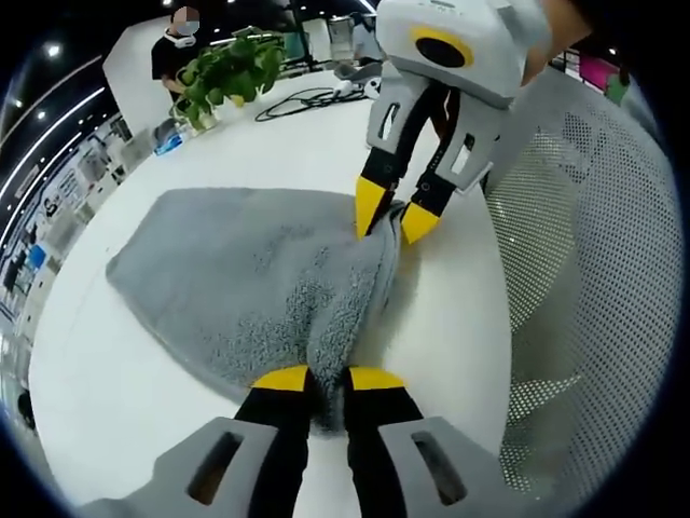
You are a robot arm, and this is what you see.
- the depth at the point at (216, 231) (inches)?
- Somewhere near 7.9 in.
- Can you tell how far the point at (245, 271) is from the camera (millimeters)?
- Roughly 167 mm.
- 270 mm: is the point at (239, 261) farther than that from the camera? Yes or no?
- No.
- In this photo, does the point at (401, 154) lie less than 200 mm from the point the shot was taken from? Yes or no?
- Yes.
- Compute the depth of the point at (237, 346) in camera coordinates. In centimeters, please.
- 13.0 cm or so.
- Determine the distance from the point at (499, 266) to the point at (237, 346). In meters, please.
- It comes to 0.197 m.
